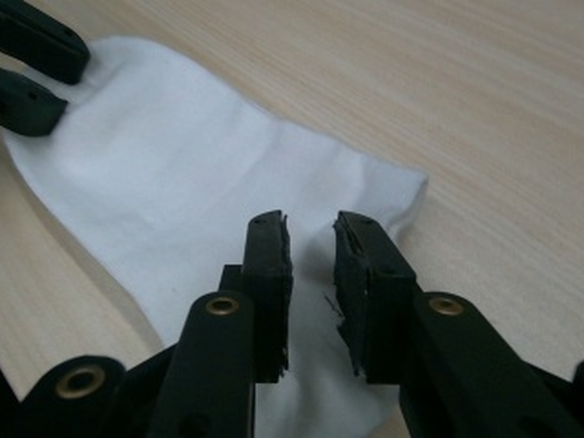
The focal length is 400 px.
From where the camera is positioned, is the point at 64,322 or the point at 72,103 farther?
the point at 72,103

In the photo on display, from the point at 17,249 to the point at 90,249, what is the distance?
3.2 centimetres

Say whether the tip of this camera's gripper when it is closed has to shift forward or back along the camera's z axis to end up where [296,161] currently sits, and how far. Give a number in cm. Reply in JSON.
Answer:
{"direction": "forward", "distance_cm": 2.0}

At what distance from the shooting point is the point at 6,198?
0.15m

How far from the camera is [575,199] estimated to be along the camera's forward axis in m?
0.13

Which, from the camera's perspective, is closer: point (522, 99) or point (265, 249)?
point (265, 249)

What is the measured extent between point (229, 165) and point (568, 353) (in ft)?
0.39

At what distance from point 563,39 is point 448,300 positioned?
0.496ft

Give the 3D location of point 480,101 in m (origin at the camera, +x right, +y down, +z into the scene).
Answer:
(0.072, -0.045, 0.153)

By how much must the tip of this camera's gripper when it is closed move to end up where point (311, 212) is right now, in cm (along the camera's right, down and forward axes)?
(0.1, -0.8, 0.1)

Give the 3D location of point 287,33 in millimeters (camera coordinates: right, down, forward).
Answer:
(-2, -84, 180)

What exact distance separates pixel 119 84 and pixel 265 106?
64 millimetres

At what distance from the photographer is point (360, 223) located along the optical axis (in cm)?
9.2

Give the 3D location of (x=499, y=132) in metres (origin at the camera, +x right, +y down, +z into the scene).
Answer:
(0.075, -0.031, 0.147)

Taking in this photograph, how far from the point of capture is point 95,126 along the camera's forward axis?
0.522 feet

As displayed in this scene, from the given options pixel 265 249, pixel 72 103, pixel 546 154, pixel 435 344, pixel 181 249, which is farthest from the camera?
pixel 72 103

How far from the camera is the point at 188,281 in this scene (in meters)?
0.11

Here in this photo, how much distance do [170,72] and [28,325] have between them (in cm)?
11.2

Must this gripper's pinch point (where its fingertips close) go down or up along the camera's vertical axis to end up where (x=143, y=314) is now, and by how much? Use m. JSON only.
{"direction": "down", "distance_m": 0.023}

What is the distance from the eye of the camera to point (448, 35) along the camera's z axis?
0.559ft

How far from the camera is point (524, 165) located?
140 mm

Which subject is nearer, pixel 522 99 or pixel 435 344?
pixel 435 344

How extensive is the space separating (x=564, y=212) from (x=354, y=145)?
0.07 meters

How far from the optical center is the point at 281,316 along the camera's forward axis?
2.90 inches

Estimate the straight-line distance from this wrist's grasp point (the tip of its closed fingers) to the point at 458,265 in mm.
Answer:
51

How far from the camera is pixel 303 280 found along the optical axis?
0.10m

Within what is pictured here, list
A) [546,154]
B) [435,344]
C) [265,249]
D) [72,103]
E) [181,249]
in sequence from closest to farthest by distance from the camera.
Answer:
[435,344] < [265,249] < [181,249] < [546,154] < [72,103]
